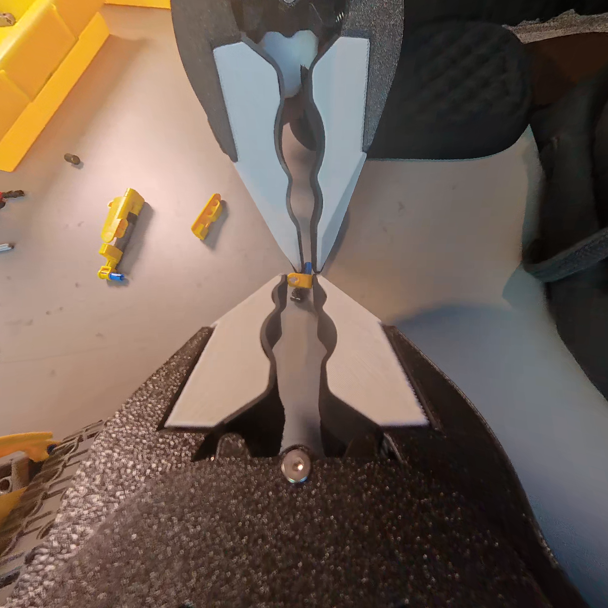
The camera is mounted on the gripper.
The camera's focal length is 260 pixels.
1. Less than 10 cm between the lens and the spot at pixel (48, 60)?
no
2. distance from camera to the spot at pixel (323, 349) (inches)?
The camera is 6.5 in from the spot at pixel (323, 349).
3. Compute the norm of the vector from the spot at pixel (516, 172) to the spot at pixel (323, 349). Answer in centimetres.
roughly 19.2 cm
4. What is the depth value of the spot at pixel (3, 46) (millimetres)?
193 mm.
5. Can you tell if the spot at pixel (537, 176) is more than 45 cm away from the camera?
no
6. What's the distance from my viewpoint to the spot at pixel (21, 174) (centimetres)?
22.8 cm, roughly.
